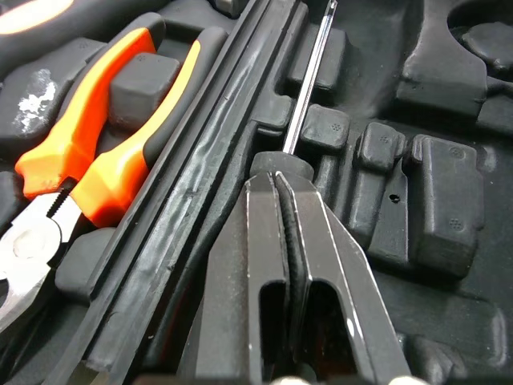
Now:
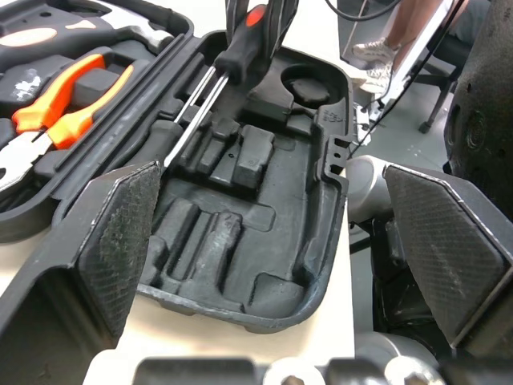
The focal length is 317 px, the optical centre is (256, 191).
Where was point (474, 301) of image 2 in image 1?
on the gripper
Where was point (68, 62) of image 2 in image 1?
[98, 50]
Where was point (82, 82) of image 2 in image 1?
[121, 82]
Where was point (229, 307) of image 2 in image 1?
out of view
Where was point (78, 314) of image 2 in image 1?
on the gripper
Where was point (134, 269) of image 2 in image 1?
on the gripper
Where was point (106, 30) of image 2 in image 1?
out of view
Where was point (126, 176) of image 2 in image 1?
moved
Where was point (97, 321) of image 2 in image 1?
on the gripper
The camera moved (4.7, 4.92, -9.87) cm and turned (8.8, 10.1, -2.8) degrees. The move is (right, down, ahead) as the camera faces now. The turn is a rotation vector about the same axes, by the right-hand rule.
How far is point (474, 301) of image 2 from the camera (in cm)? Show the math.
In image 1: it moves with the camera, so can't triangulate
Estimated depth ≈ 6.2 cm
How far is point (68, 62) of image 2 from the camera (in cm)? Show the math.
In image 1: (98, 50)
Lens distortion: small
Corrected for the turn = (98, 50) rotated by (-8.8, -10.1, 2.8) degrees = (40, 84)
Parallax in x = 40 − 68 = -28 px
Pixels from centre = 40 − 256 = -216 px
Depth = (focal length × move right − pixels from centre × move ahead) / parallax = (317 × 4.7 − (-216) × (-9.87)) / (-28) = (1489.9 − 2131.92) / (-28) = -642.02 / (-28) = 22.9 cm
